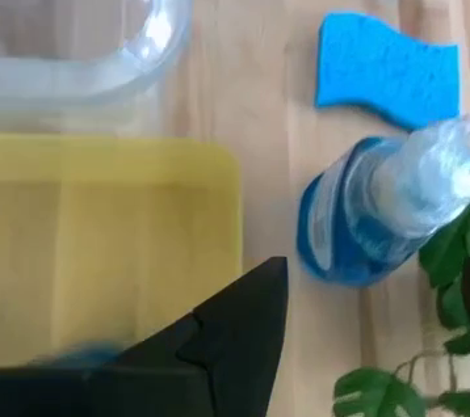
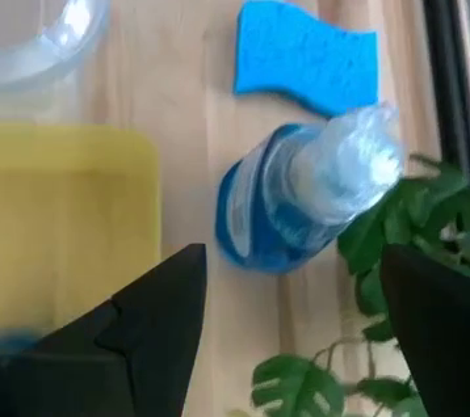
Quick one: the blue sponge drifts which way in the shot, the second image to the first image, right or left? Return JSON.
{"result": "right"}
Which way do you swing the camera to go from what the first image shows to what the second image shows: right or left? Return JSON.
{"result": "right"}
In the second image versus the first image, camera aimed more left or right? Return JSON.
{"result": "right"}
